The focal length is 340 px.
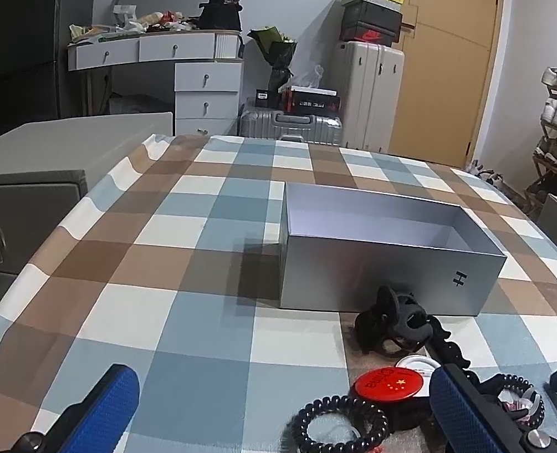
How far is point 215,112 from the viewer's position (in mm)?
1707

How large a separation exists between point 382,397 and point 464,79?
2577mm

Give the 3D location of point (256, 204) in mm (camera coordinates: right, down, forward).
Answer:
(-26, -27, 411)

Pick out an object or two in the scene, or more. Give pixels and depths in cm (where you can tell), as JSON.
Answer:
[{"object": "black spiral hair tie", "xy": [337, 427]}, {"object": "grey cabinet", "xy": [7, 203], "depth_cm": 37.7}, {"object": "open silver box", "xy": [384, 276], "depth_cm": 23.9}, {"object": "red round badge", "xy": [387, 383], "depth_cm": 17.9}]

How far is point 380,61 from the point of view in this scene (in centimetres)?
155.5

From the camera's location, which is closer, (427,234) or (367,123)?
(427,234)

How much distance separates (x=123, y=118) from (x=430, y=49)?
2155 millimetres

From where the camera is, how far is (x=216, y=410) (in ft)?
0.56

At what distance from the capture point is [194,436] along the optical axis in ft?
0.50

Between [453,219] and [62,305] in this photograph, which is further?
[453,219]

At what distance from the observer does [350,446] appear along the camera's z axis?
0.13m

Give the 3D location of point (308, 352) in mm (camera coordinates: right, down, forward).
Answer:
(20, 83, 216)

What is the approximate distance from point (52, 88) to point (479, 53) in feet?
9.04

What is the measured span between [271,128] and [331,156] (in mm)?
960

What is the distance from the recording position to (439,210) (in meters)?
0.32

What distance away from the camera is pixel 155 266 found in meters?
0.28

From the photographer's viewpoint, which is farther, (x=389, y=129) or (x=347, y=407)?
(x=389, y=129)

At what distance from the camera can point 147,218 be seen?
36.0 centimetres
